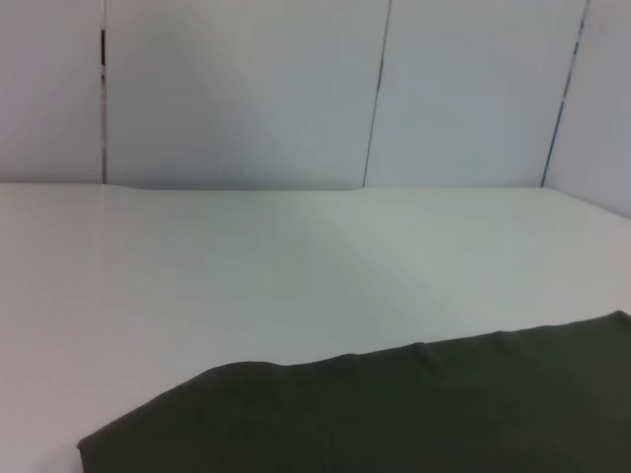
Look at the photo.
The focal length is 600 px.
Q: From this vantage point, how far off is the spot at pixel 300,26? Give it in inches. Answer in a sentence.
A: The z-distance from the camera to the spot at pixel 300,26 is 32.5 in.
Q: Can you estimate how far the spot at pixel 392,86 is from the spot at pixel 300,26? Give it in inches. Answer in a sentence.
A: The spot at pixel 300,26 and the spot at pixel 392,86 are 6.9 in apart.
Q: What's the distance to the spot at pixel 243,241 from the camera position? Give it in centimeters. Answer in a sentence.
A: Measured from the camera, the spot at pixel 243,241 is 68.1 cm away.
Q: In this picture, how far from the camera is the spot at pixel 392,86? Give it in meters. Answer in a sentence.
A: From the lens, the spot at pixel 392,86 is about 0.915 m away.
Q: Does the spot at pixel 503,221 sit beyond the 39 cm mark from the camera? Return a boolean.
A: true
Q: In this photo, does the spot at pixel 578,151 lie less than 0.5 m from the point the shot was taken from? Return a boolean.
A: false
